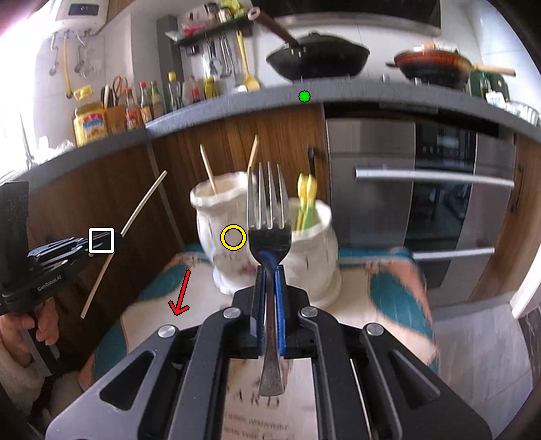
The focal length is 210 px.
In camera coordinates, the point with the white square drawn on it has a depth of 6.1 inches.
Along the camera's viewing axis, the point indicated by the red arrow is 10.5 inches out.
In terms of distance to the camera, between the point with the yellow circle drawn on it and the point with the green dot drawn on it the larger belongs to the point with the green dot drawn on it.
